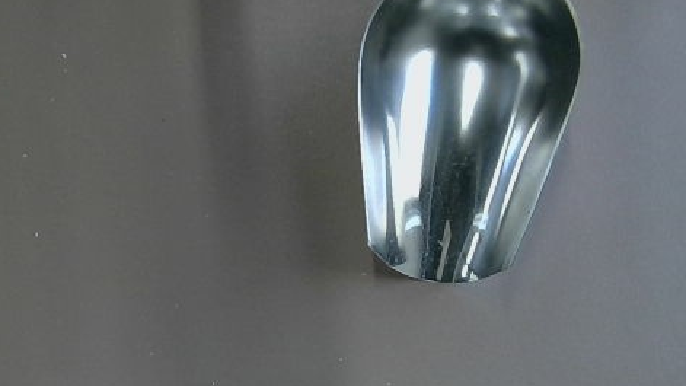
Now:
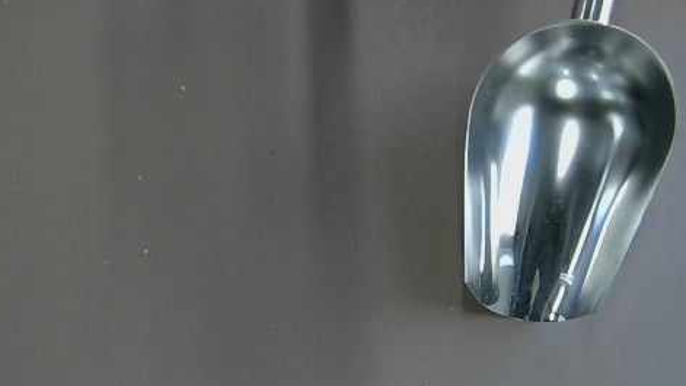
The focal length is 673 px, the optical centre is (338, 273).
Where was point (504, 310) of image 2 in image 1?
[416, 273]
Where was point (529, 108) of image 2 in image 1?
[427, 51]
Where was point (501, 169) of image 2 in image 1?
[400, 120]
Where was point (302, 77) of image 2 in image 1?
[190, 35]
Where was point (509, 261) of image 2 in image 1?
[417, 221]
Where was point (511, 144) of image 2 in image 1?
[409, 92]
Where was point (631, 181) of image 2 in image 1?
[539, 123]
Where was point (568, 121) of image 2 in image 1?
[470, 63]
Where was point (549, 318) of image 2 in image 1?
[462, 278]
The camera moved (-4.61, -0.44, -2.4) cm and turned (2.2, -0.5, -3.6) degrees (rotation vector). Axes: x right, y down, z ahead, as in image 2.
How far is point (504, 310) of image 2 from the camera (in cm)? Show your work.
Match in image 1: (416, 273)
Lens distortion: small
Corrected for the turn = (416, 273) rotated by (-2.2, 0.5, 3.6) degrees = (421, 304)
Parallax in x = 421 − 504 = -83 px
Pixels from centre = 421 − 338 = 83 px
Depth = (focal length × move right − pixels from centre × move ahead) / parallax = (673 × (-4.61) − 83 × (-2.4)) / (-83) = (-3102.53 − (-199.2)) / (-83) = -2903.33 / (-83) = 35.0 cm
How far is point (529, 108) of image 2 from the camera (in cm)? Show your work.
Match in image 1: (427, 51)
Lens distortion: small
Corrected for the turn = (427, 51) rotated by (-2.2, 0.5, 3.6) degrees = (445, 85)
Parallax in x = 445 − 529 = -84 px
Pixels from centre = 445 − 338 = 107 px
Depth = (focal length × move right − pixels from centre × move ahead) / parallax = (673 × (-4.61) − 107 × (-2.4)) / (-84) = (-3102.53 − (-256.8)) / (-84) = -2845.73 / (-84) = 33.9 cm
